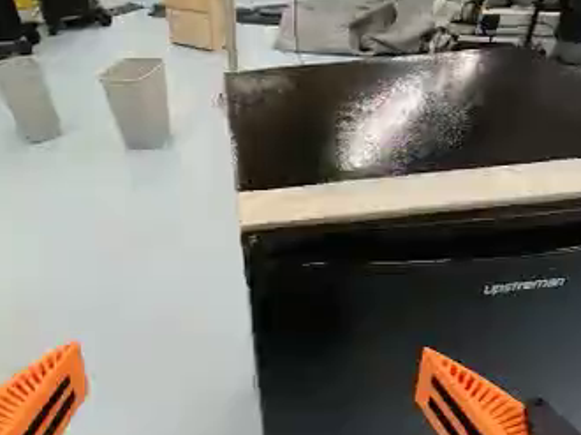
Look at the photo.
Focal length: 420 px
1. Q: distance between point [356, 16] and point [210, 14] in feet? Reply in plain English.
About 4.3 ft apart.
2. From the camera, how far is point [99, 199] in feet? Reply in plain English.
The depth is 5.9 ft.
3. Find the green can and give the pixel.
This image doesn't seem to have a green can in it.
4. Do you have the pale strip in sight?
Yep
